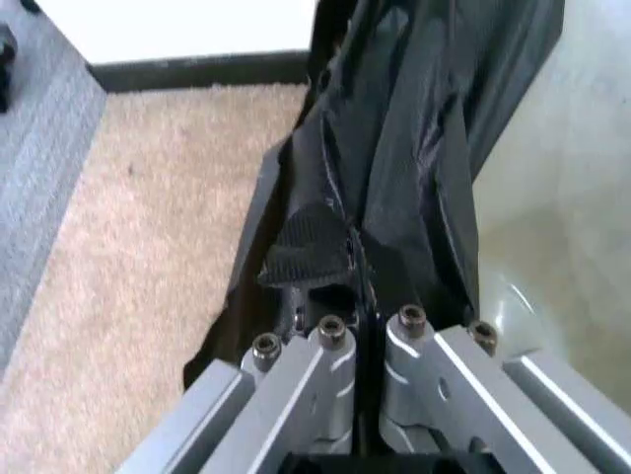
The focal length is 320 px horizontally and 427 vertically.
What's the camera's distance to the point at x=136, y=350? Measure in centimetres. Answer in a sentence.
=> It's roughly 47.8 cm from the lens.
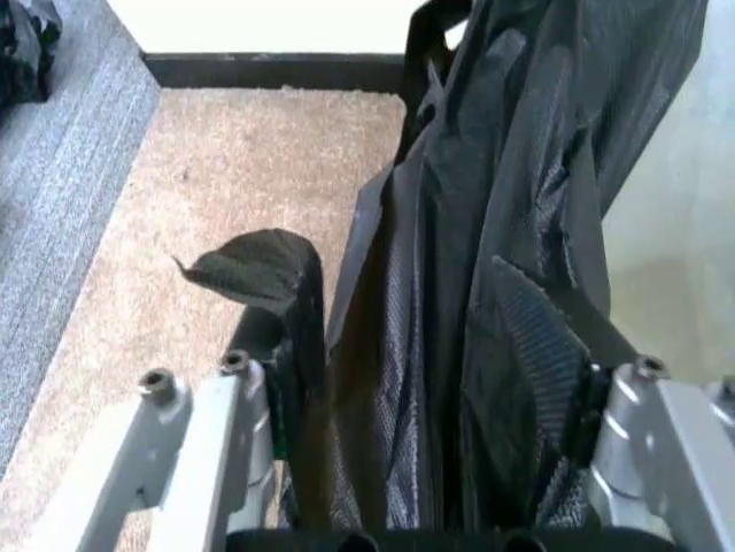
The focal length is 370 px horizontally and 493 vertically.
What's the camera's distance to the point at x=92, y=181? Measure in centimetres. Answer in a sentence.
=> It's roughly 66.8 cm from the lens.
